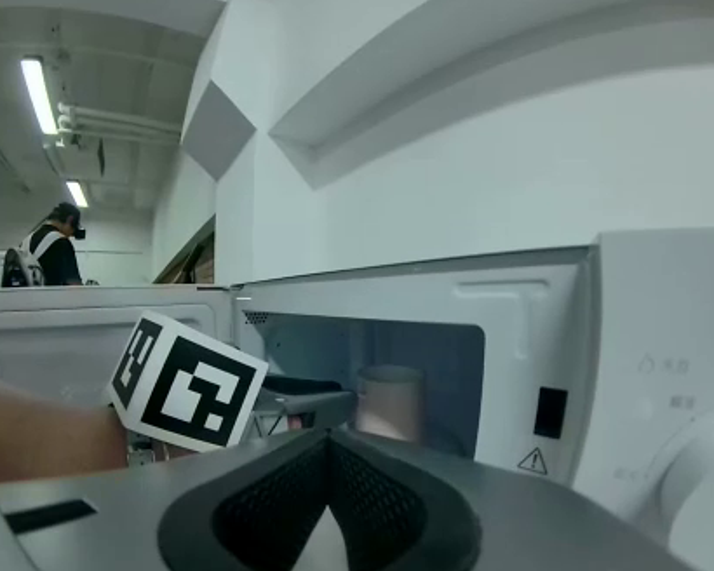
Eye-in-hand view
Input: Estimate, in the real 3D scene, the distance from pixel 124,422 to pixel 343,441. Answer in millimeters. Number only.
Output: 117
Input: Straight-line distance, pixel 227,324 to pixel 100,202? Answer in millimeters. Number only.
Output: 5765
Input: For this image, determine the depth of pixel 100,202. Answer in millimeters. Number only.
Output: 3501
